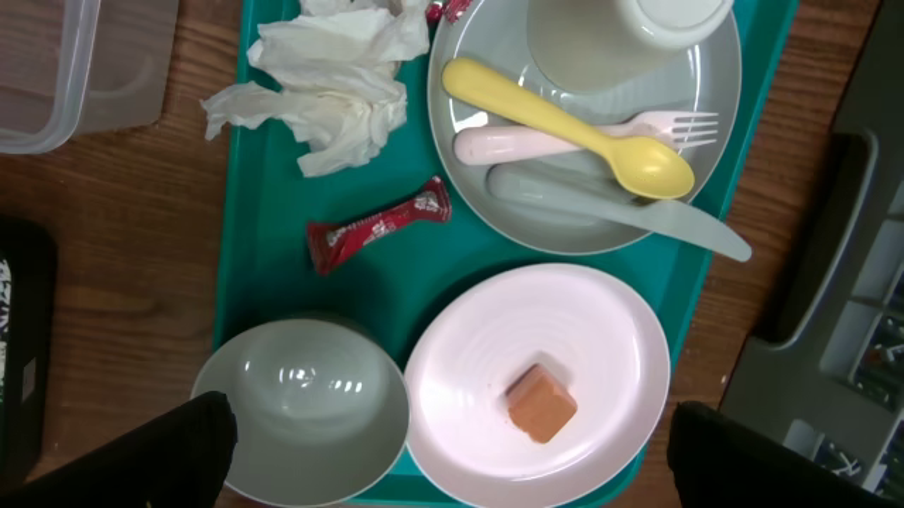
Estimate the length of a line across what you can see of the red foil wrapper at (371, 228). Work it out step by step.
True span ≈ 8.4 cm
Opposite edges: (309, 252), (448, 200)
Span in the image = √((448 - 309)² + (252 - 200)²) = 148 px
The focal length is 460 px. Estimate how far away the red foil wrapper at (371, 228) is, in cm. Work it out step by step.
Distance = focal length · true span / span in the image = 460 · 8.4 / 148 = 26.1 cm
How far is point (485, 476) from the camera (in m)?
0.33
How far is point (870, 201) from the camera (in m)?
0.28
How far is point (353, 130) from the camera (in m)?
0.22
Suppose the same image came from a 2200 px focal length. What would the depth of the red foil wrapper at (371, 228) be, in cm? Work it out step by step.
Distance = focal length · true span / span in the image = 2200 · 8.4 / 148 = 124.9 cm
